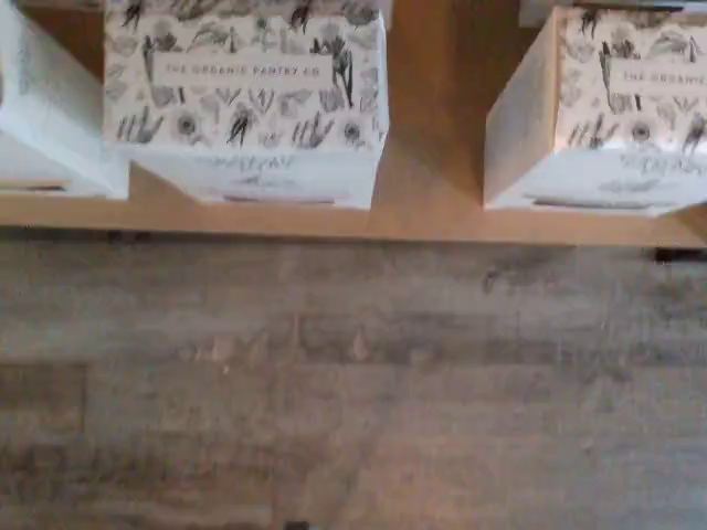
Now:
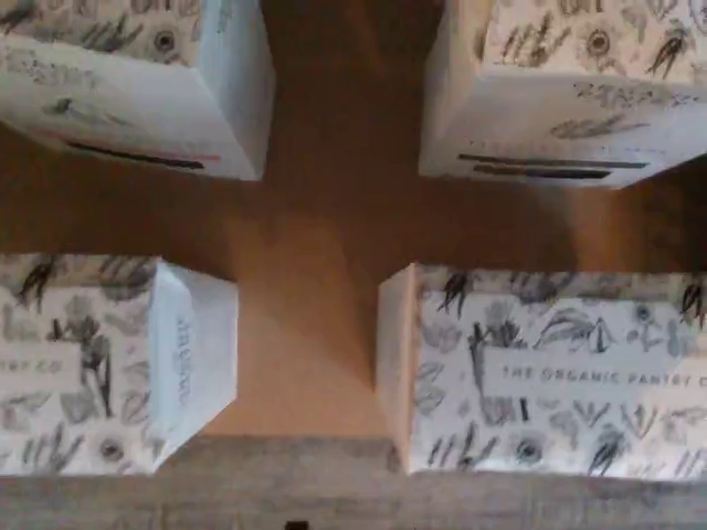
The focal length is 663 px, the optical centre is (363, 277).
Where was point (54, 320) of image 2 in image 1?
[314, 39]
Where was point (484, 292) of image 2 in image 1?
[609, 20]
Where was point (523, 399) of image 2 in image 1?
[637, 95]
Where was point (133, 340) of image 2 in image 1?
[367, 53]
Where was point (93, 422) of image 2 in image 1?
[340, 111]
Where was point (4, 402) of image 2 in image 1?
[281, 96]
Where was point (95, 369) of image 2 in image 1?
[342, 73]
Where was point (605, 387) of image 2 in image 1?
[696, 86]
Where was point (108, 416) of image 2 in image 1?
[350, 107]
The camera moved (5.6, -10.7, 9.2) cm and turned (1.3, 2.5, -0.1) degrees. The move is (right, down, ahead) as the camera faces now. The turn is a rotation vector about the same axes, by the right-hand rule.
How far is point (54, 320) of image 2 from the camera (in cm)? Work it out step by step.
Same point in image 1: (314, 39)
Lens distortion: small
Without the rotation = (314, 39) rotated by (-1.3, -2.5, 0.1) degrees = (286, 55)
Parallax in y = 55 - 320 = -265 px
Pixels from centre = 55 - 277 = -222 px
Depth = (focal length · move down - pixels from centre · move ahead) / parallax = (663 · (-10.7) - (-222) · 9.2) / (-265) = (-7094.1 - (-2042.4)) / (-265) = -5051.7 / (-265) = 19.1 cm
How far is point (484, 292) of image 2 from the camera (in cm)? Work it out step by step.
Same point in image 1: (609, 20)
Lens distortion: small
Without the rotation = (609, 20) rotated by (-1.3, -2.5, 0.1) degrees = (575, 41)
Parallax in y = 41 - 292 = -251 px
Pixels from centre = 41 - 277 = -236 px
Depth = (focal length · move down - pixels from centre · move ahead) / parallax = (663 · (-10.7) - (-236) · 9.2) / (-251) = (-7094.1 - (-2171.2)) / (-251) = -4922.9 / (-251) = 19.6 cm
